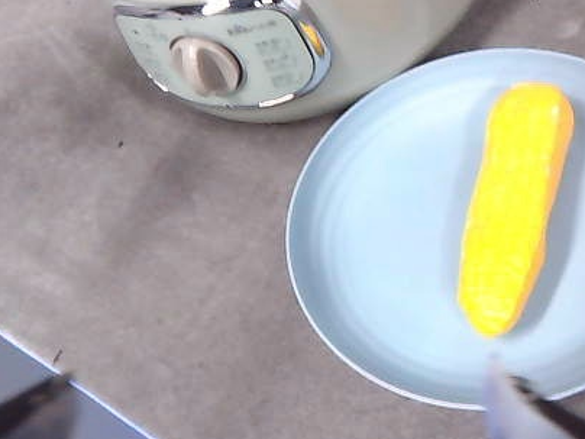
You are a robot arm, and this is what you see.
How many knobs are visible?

Just one

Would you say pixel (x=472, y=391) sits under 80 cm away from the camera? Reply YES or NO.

YES

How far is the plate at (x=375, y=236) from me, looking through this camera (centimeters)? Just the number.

36

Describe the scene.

A light blue plate holding a yellow corn cob sits on a greyish-brown surface. Behind it is part of a pale green appliance with a control knob and silver trim. Dark, blurry gripper tips show at the bottom edges.

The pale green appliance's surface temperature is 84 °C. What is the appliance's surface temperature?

The appliance's surface temperature is 84 °C.

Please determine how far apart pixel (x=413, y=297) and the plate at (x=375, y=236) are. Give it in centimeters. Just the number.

4

